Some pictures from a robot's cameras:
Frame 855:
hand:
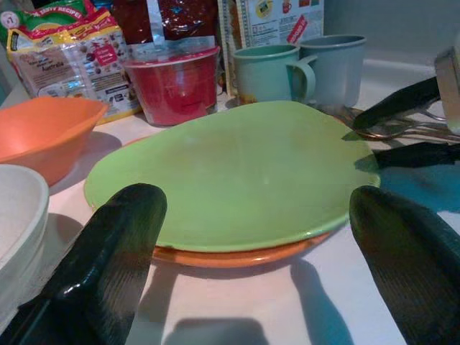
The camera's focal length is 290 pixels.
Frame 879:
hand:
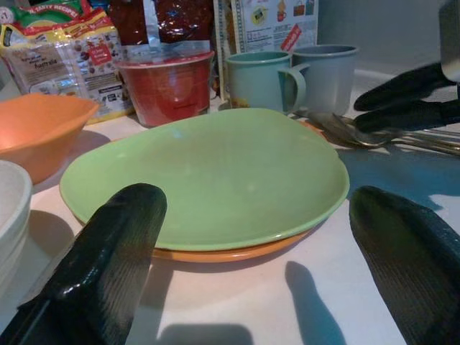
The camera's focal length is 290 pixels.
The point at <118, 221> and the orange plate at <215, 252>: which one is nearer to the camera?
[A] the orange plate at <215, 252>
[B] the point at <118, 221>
[B] the point at <118, 221>
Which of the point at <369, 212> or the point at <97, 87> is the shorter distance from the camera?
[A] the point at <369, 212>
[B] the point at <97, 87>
[A] the point at <369, 212>
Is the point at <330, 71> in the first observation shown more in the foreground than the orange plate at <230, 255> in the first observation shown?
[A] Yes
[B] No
[B] No
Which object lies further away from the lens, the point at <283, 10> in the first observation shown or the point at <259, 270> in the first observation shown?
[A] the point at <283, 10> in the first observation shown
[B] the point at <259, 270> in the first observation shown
[A] the point at <283, 10> in the first observation shown
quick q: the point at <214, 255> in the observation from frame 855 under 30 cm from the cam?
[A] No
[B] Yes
[B] Yes
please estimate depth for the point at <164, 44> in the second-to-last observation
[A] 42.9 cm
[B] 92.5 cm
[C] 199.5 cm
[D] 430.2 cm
[A] 42.9 cm
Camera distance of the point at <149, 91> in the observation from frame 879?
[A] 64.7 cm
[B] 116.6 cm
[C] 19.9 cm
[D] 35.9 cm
[D] 35.9 cm
